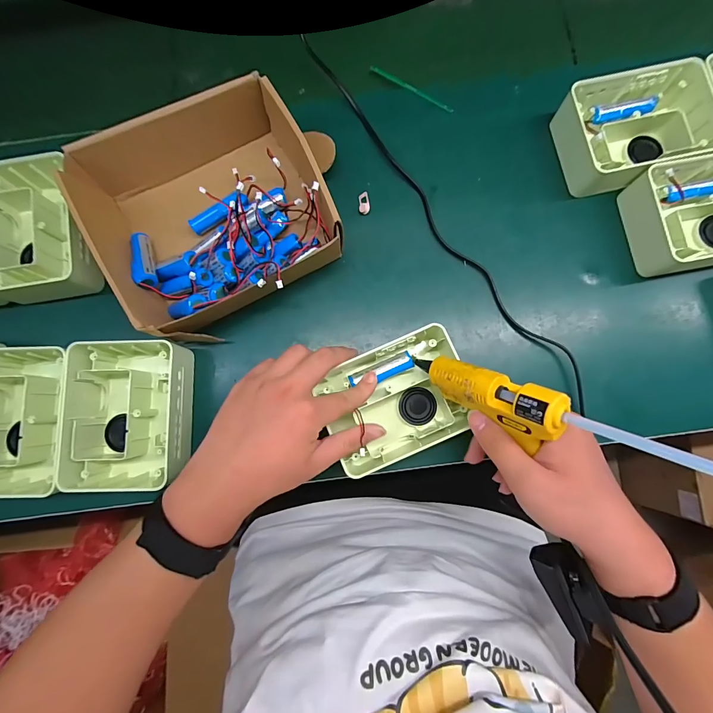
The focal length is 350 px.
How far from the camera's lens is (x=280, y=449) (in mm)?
277

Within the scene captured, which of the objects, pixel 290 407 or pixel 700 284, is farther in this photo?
pixel 700 284

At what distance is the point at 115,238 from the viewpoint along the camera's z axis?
36.0 centimetres

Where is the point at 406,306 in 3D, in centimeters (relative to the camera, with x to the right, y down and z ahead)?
(5.6, -5.5, 39.4)

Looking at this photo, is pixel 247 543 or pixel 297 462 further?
pixel 247 543

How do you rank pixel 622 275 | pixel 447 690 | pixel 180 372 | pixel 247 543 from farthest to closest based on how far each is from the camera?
1. pixel 247 543
2. pixel 622 275
3. pixel 180 372
4. pixel 447 690

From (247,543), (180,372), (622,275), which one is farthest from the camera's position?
(247,543)

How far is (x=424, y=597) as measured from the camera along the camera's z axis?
0.325 metres

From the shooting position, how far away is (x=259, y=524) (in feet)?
1.573

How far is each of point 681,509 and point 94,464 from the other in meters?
1.174

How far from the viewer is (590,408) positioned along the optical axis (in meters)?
0.368

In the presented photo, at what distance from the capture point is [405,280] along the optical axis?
395mm

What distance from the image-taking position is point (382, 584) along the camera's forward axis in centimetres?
34.1

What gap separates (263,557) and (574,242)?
1.721ft

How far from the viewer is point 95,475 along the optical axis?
0.354m

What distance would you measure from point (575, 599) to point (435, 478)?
0.188 m

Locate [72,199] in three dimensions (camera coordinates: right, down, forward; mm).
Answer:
(-257, -142, 321)

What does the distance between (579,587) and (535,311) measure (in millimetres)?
257

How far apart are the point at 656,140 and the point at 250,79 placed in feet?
1.463

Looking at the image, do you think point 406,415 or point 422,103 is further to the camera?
point 422,103

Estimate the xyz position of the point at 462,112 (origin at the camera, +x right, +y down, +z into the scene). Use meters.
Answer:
(0.125, -0.288, 0.418)

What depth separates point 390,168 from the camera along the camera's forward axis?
0.407 metres

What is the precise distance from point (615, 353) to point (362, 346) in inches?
10.88
